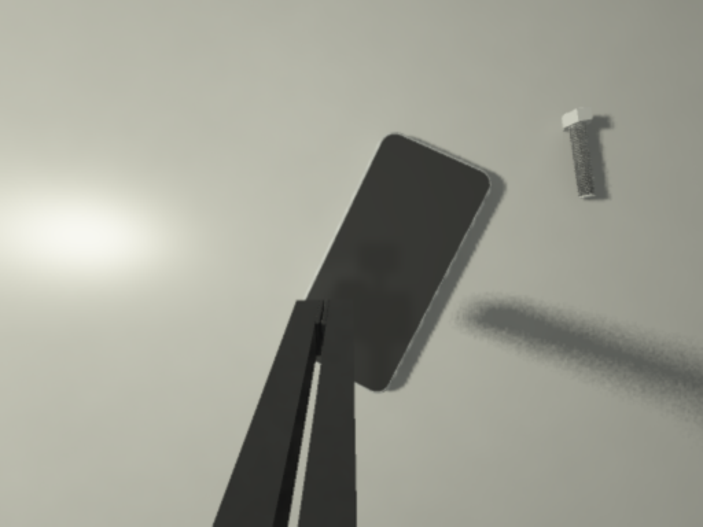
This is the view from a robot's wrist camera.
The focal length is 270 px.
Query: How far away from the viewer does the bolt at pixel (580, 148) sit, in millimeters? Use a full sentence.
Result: The bolt at pixel (580, 148) lies at roughly 153 mm from the camera.
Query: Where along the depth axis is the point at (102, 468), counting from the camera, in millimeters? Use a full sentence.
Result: In camera coordinates, the point at (102, 468) has a depth of 195 mm.
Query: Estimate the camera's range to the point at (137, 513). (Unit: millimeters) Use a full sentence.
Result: Relative to the camera, the point at (137, 513) sits at a depth of 193 mm.
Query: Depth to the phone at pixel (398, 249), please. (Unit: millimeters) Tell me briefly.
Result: The phone at pixel (398, 249) sits 164 mm from the camera.
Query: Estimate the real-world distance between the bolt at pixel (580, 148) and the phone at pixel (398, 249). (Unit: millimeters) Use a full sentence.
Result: The distance of the bolt at pixel (580, 148) from the phone at pixel (398, 249) is about 114 mm.
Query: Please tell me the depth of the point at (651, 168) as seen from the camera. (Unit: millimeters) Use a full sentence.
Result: The estimated depth of the point at (651, 168) from the camera is 157 mm.
